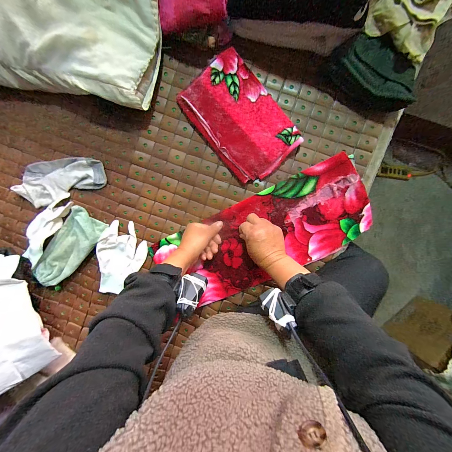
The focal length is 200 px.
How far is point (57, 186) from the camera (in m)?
0.46
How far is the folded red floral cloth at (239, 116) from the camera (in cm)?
42.2
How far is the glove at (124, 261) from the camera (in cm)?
45.3
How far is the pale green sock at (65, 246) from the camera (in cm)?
46.4
